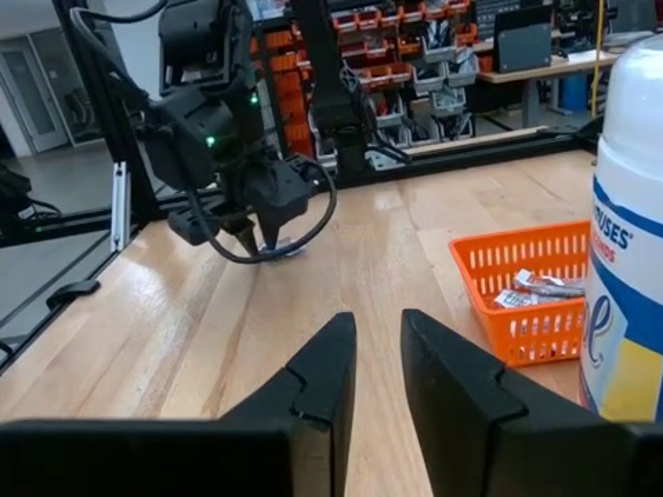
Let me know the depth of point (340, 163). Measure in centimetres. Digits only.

72.8

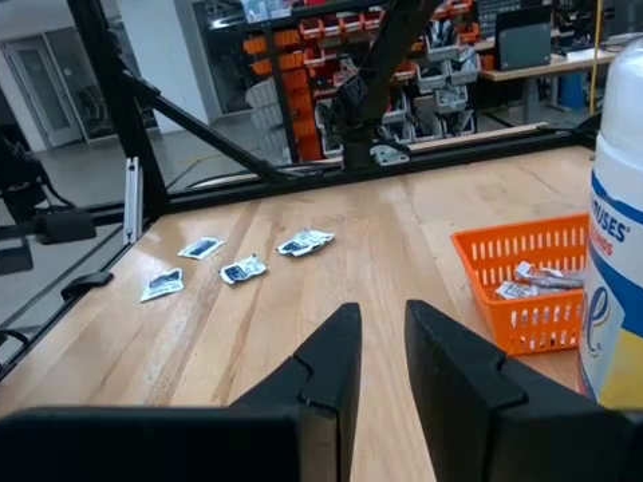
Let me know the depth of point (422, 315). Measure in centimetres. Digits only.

9.3

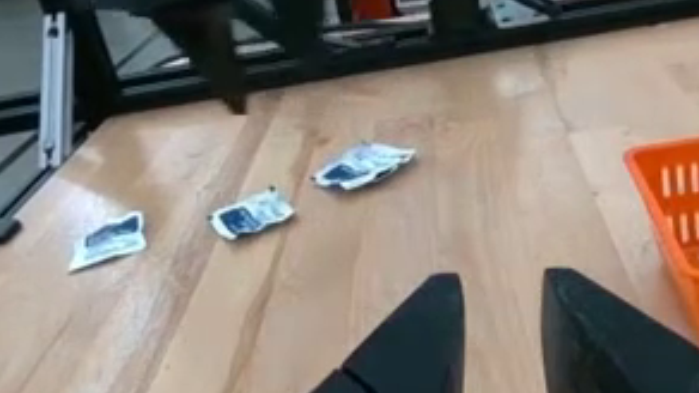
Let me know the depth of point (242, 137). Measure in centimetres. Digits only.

65.7

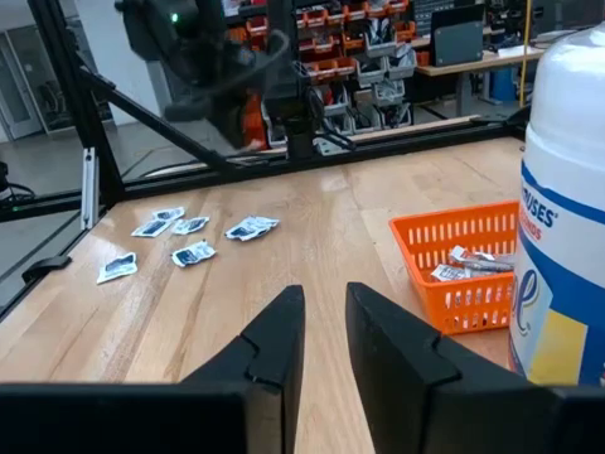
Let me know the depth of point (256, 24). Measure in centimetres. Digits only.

239.3

